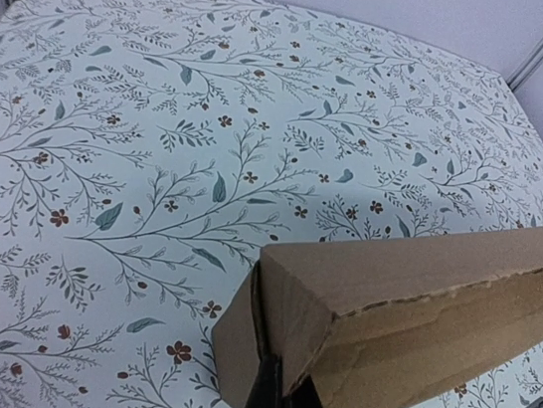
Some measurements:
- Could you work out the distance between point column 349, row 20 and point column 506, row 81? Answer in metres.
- Straight line: 0.513 metres.
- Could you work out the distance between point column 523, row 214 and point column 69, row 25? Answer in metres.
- Straight line: 0.775 metres.
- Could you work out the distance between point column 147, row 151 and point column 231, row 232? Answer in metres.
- Straight line: 0.122 metres.
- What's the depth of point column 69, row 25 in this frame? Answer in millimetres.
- The depth is 400 millimetres.
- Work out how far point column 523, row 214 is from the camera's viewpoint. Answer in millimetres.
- Point column 523, row 214 sits about 449 millimetres away.
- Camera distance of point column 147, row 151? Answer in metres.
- It's roughly 0.332 metres from the lens.
